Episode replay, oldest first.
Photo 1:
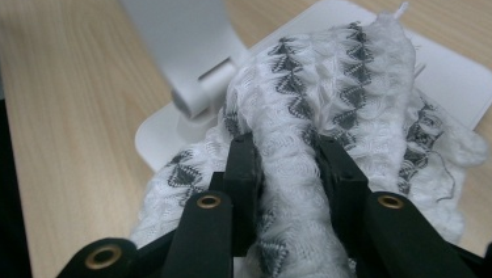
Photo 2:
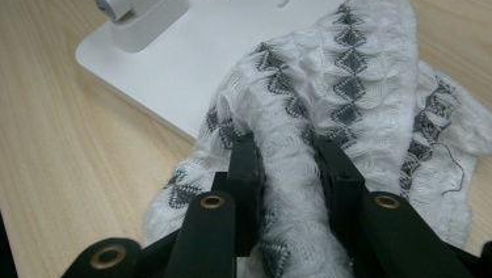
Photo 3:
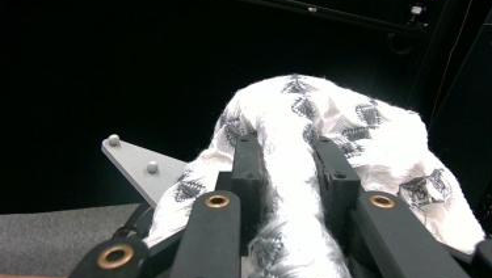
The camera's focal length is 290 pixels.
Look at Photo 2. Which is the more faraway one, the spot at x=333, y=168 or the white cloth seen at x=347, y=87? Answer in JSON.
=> {"estimate": "white cloth seen at x=347, y=87"}
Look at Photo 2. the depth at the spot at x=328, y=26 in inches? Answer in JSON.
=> {"estimate_in": 4.7}
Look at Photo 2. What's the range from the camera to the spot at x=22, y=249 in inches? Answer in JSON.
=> {"estimate_in": 4.9}
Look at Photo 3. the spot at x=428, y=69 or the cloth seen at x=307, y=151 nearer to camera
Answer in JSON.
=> {"estimate": "cloth seen at x=307, y=151"}
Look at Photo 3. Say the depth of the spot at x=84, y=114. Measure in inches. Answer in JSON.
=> {"estimate_in": 41.9}
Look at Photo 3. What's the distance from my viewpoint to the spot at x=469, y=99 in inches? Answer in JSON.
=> {"estimate_in": 57.0}
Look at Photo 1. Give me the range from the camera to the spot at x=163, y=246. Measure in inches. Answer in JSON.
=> {"estimate_in": 2.5}
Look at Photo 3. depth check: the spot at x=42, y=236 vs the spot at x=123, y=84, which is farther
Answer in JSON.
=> {"estimate": "spot at x=42, y=236"}
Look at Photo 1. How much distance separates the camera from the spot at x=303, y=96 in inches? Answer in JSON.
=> {"estimate_in": 3.8}
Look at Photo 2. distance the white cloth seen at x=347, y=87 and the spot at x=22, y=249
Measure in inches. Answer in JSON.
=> {"estimate_in": 5.9}
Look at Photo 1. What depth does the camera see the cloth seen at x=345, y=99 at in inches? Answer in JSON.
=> {"estimate_in": 3.9}
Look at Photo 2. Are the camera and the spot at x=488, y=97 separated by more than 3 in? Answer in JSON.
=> {"estimate": true}
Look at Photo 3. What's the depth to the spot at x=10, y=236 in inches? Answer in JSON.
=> {"estimate_in": 47.4}
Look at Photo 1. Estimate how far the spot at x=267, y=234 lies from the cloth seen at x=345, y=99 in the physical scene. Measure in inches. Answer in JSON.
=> {"estimate_in": 2.2}
